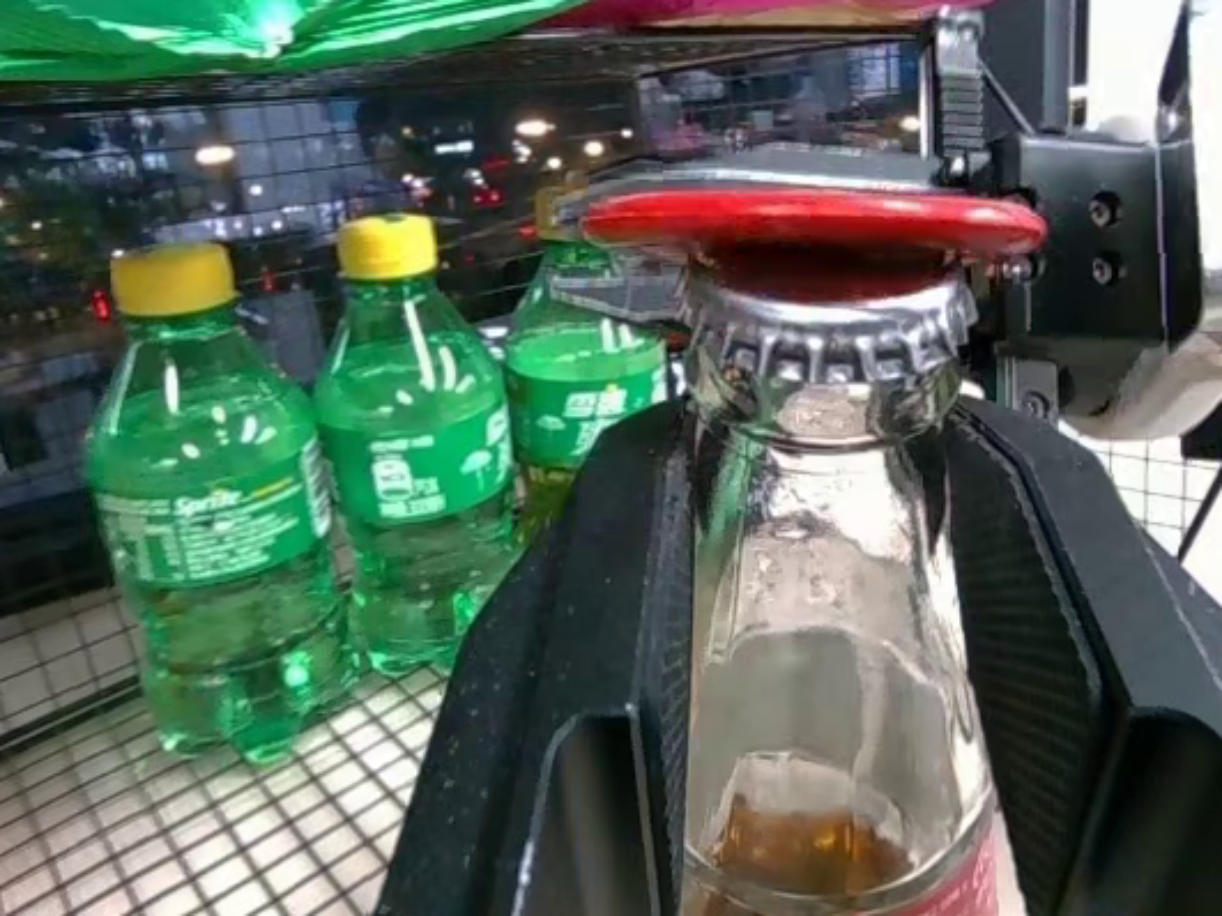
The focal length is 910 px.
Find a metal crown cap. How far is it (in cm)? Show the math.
Pixel: (907, 334)
Edge pixels: (686, 323), (967, 328)
Size in pixels = √((967 − 686)² + (328 − 323)²) = 281 px
Real size ≈ 2.7 cm
Depth = focal length × real size / size in pixels = 910 × 2.7 / 281 = 8.7 cm
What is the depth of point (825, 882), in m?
0.110
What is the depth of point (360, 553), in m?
0.304
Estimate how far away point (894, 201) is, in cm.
7.7
